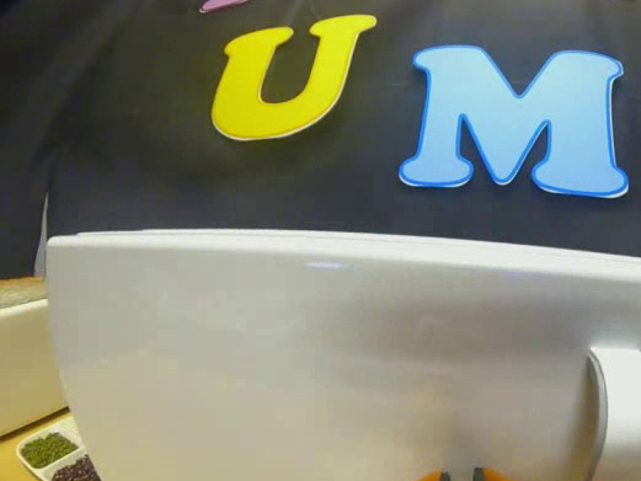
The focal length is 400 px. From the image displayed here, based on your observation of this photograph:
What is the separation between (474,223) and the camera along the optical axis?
482mm

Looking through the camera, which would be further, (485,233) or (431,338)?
(485,233)

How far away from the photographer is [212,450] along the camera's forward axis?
144 mm

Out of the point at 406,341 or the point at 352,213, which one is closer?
the point at 406,341

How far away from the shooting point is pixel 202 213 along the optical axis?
633 mm

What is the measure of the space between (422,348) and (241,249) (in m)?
0.070

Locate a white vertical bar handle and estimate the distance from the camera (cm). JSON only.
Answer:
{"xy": [629, 436], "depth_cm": 6.4}

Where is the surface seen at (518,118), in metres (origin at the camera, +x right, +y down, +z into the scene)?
(0.250, -0.204, 0.484)

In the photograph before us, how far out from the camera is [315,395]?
4.91 inches

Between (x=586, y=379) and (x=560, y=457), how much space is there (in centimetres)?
3.3

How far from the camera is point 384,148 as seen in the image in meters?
0.549

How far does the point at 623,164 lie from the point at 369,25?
48.7 cm

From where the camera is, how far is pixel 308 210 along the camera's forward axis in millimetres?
572

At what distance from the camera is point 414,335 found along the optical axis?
112 mm

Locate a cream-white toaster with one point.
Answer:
[1, 365]

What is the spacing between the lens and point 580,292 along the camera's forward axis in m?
0.095

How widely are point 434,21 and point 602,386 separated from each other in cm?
68.9

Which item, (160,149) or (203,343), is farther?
(160,149)

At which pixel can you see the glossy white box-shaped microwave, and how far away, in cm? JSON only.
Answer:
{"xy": [354, 386], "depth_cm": 11.9}

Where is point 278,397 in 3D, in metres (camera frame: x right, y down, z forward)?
(-0.017, 0.060, 0.130)
